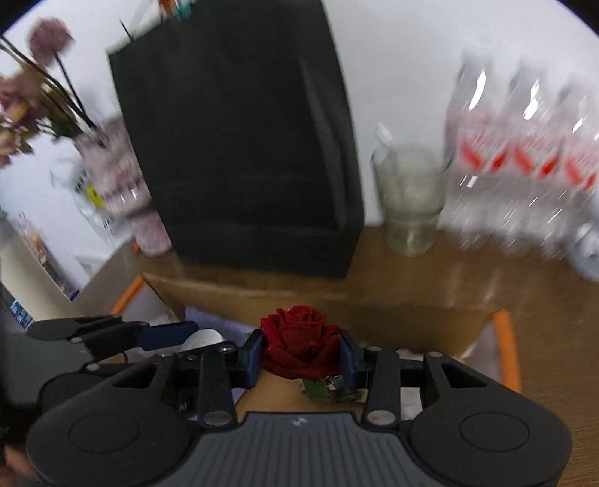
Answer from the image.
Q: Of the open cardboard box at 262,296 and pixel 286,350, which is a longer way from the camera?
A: the open cardboard box at 262,296
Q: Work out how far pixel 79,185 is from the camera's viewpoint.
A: 16.1 in
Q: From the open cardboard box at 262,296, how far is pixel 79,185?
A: 19.5 in
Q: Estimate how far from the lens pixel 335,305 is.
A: 7.7 in
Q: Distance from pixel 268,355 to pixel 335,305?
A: 3.3 in
